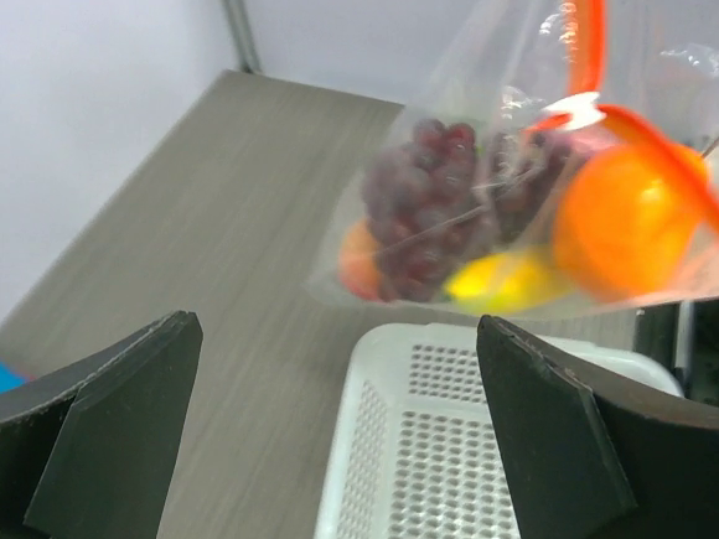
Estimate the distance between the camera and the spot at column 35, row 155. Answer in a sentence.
The z-distance from the camera to the spot at column 35, row 155 is 0.569 meters.
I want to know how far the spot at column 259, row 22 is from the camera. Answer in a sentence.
The spot at column 259, row 22 is at a depth of 0.805 meters.
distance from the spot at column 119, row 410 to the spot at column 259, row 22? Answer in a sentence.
Measured point to point, the spot at column 119, row 410 and the spot at column 259, row 22 are 0.845 meters apart.
